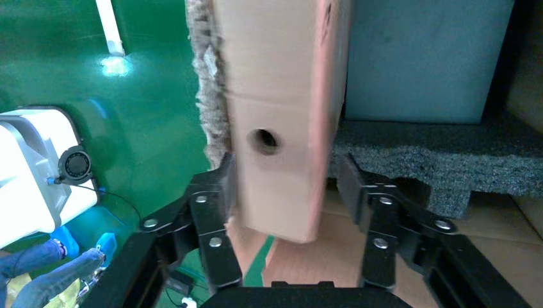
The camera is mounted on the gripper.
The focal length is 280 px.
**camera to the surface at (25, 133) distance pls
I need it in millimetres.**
1365 mm

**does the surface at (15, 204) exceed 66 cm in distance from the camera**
yes

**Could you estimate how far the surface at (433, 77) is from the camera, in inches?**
12.6 in

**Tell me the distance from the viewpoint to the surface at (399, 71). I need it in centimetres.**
32.7 cm

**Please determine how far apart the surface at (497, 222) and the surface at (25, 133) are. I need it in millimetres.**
1820 mm

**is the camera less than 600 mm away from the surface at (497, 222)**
yes

